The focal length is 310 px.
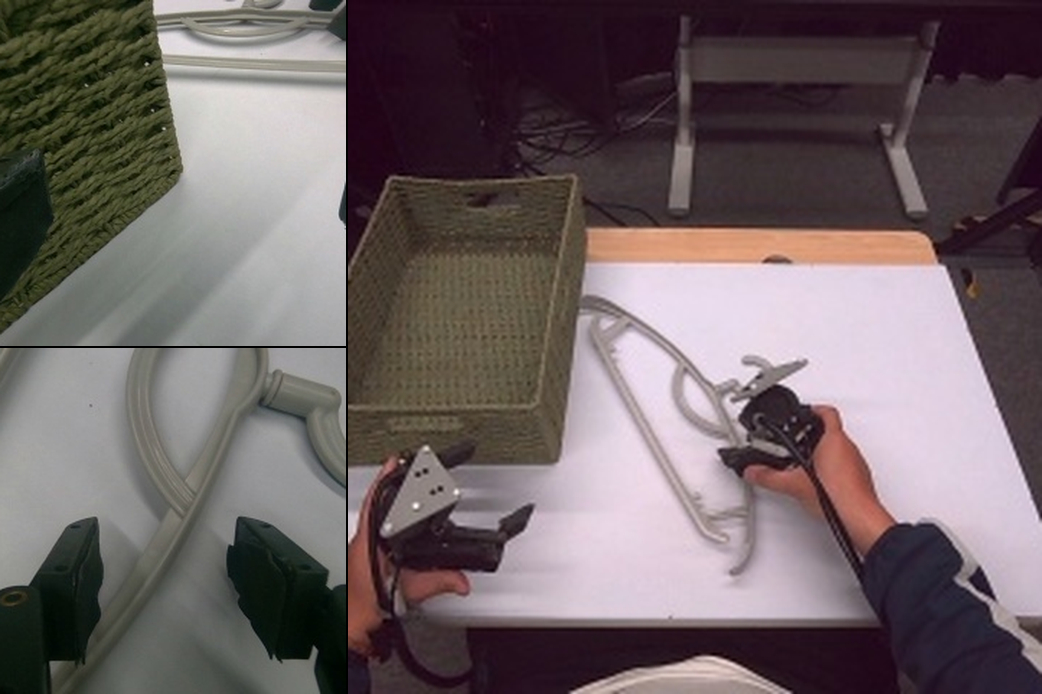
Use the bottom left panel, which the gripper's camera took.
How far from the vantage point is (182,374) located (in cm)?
13.7

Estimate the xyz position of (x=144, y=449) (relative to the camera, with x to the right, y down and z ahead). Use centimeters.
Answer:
(-1.1, -2.7, 11.9)

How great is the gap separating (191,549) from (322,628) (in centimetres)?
5.3

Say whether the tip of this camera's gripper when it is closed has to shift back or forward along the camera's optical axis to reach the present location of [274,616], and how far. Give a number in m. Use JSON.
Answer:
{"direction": "back", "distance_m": 0.040}

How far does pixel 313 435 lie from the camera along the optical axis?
12.9 centimetres

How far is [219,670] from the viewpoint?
103 mm

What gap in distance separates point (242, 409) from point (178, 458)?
3.4 cm

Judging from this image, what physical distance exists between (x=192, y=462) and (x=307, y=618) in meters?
0.073

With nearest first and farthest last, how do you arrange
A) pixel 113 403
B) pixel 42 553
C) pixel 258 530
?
pixel 258 530
pixel 42 553
pixel 113 403

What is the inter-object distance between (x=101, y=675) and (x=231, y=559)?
5.7 centimetres

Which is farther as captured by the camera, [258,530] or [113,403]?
[113,403]

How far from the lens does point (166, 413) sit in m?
0.130

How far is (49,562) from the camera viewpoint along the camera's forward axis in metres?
0.068

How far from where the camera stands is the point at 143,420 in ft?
0.409

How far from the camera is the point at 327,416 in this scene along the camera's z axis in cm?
13.0

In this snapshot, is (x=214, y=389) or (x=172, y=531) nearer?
(x=172, y=531)

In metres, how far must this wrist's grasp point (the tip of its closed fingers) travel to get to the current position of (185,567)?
0.013

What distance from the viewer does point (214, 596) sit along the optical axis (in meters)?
0.110

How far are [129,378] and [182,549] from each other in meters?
0.075

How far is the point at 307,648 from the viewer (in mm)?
72

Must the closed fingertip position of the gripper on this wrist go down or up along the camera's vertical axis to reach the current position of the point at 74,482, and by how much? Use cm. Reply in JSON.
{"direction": "up", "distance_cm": 2.1}

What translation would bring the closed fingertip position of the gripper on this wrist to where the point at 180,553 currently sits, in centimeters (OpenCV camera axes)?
(0.6, 0.5, 0.0)

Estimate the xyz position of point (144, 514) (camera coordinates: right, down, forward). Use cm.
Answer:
(-1.1, -0.2, 11.6)

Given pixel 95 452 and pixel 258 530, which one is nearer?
pixel 258 530

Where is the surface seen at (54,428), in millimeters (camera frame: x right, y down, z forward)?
(-49, -38, 123)

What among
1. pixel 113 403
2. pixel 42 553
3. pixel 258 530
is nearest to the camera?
pixel 258 530

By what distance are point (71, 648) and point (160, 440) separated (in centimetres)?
8.3
